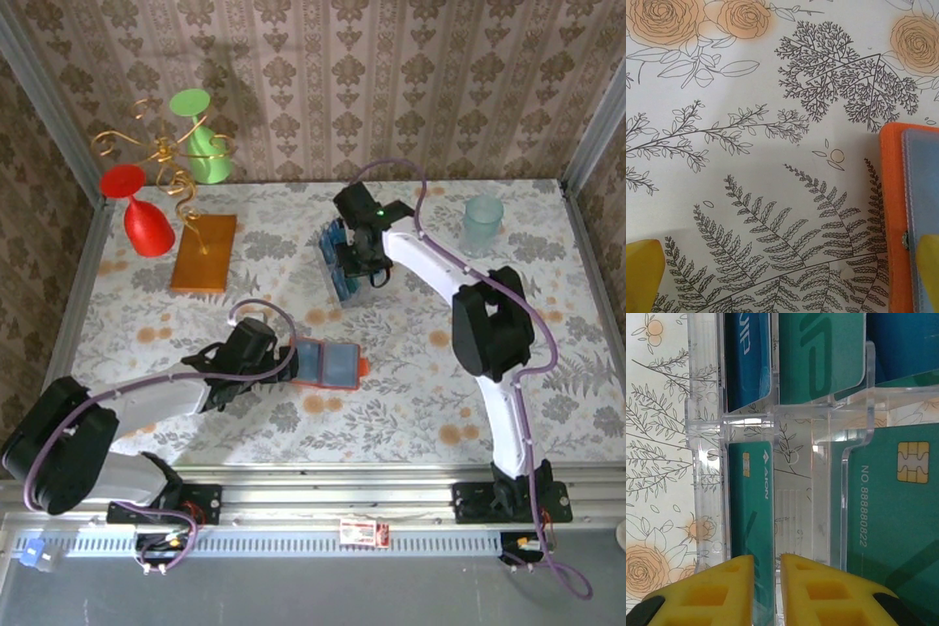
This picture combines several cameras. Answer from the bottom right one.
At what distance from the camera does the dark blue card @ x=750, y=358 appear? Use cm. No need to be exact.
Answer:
Roughly 10 centimetres.
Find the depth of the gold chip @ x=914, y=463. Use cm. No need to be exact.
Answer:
Roughly 7 centimetres.
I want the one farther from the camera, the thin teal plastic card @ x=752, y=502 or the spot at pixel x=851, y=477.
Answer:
The thin teal plastic card @ x=752, y=502.
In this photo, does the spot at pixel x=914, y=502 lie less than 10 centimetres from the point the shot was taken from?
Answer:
Yes.
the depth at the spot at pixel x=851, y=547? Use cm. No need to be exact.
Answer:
Roughly 9 centimetres.
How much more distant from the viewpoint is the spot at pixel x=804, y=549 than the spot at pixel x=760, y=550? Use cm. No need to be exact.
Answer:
Roughly 6 centimetres.
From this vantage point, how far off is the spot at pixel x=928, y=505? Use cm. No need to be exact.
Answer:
Roughly 7 centimetres.
